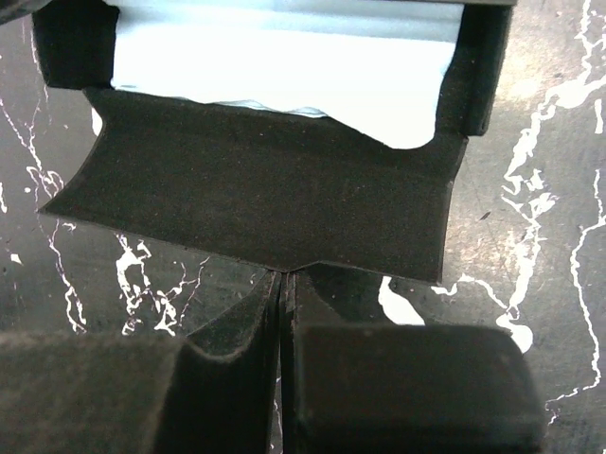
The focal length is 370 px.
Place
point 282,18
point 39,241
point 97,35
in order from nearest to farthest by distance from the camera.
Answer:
point 282,18
point 97,35
point 39,241

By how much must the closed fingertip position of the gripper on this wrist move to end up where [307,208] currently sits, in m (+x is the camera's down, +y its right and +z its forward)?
(-0.026, 0.010, 0.002)

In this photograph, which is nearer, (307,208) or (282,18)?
(282,18)

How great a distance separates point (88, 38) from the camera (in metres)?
0.149

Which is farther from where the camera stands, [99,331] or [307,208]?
[99,331]

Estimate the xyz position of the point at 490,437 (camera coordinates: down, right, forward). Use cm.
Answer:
(1.6, 1.5, 2.9)

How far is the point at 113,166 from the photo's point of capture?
0.167 m

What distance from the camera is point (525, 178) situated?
0.456 ft

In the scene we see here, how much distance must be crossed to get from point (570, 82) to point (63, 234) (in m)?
0.237

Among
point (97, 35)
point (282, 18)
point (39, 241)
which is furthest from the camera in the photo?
point (39, 241)

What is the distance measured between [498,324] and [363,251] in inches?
2.61

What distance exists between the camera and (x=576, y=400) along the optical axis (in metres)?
0.154

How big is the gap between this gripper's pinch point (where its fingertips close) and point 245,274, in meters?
0.033

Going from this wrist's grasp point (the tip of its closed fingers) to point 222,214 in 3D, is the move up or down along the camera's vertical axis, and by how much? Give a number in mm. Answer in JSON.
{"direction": "up", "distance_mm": 24}

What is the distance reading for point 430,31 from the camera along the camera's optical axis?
0.402 ft

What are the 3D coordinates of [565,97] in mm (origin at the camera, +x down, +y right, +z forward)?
(-47, 92, 130)

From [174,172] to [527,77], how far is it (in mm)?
143

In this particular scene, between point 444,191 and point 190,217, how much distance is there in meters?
0.105

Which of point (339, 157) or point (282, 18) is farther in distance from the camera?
point (339, 157)

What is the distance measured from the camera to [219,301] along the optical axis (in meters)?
0.183

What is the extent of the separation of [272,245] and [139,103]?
0.270 ft

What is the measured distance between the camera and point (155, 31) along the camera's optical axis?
144 millimetres

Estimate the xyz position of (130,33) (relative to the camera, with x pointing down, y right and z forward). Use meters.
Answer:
(-0.079, -0.070, 0.149)

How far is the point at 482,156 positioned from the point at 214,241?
0.366 ft

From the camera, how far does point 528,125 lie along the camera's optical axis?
0.441ft

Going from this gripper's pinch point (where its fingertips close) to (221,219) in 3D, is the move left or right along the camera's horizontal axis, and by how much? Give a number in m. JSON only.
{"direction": "left", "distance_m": 0.027}

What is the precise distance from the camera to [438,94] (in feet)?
0.430
